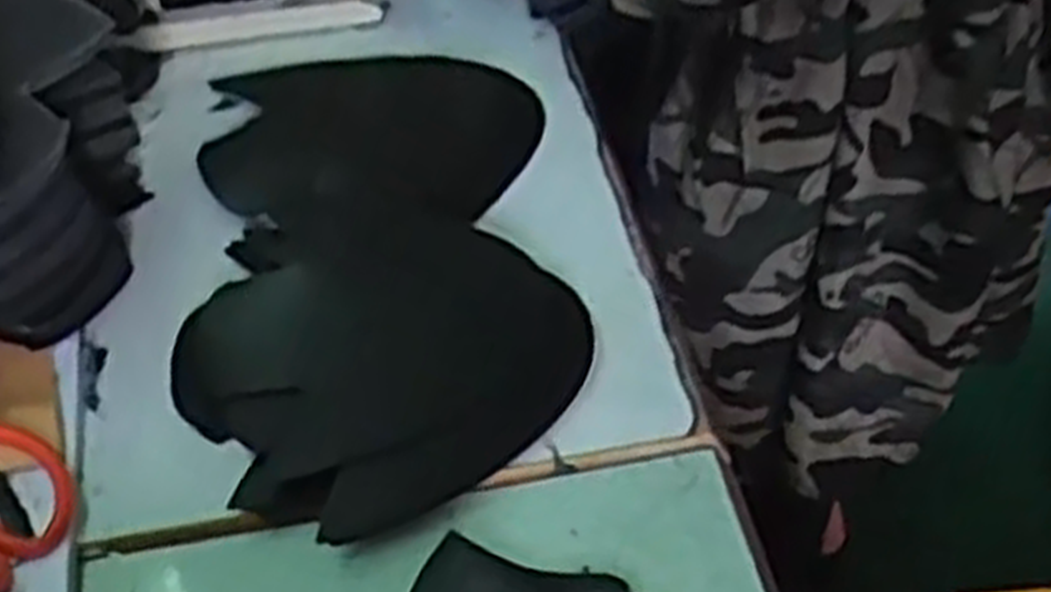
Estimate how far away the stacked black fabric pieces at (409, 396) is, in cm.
69.7
